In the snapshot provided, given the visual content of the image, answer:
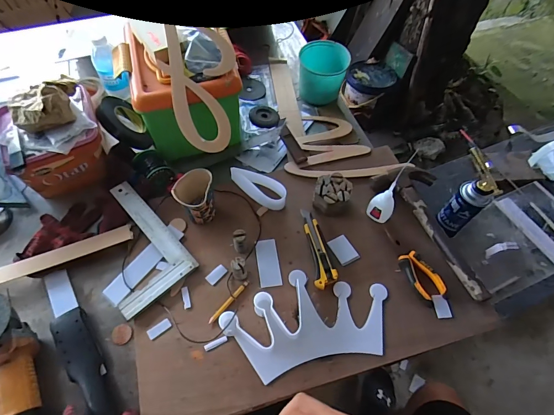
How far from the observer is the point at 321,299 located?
0.581 metres

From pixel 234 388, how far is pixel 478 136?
1.606m

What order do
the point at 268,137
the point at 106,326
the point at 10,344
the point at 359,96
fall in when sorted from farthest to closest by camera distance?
the point at 359,96, the point at 268,137, the point at 106,326, the point at 10,344

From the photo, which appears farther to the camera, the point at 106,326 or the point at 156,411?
the point at 106,326

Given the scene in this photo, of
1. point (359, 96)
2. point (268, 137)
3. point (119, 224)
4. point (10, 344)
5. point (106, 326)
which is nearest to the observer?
point (10, 344)

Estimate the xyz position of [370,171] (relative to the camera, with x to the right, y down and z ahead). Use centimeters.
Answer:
(19.1, -7.4, 70.4)

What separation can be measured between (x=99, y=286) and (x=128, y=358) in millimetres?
146

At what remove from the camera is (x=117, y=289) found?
0.580 meters

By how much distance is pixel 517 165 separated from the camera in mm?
967

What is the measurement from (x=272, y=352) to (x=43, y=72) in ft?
3.189

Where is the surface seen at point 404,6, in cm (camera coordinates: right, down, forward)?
(51.5, -81.8, 139.0)

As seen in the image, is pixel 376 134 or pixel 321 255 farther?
pixel 376 134

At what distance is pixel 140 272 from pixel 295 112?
0.524 metres

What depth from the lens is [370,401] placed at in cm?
110.8

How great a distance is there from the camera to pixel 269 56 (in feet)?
3.200

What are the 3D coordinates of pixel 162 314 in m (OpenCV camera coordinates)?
(-0.197, 0.183, 0.563)

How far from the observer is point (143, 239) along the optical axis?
63.3cm

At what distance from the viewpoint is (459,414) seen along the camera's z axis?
0.649 meters

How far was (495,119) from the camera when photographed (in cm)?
164.6

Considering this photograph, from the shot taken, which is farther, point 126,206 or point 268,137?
point 268,137

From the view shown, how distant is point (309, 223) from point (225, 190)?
0.189 m

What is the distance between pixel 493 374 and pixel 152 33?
4.902ft

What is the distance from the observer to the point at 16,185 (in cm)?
70.4
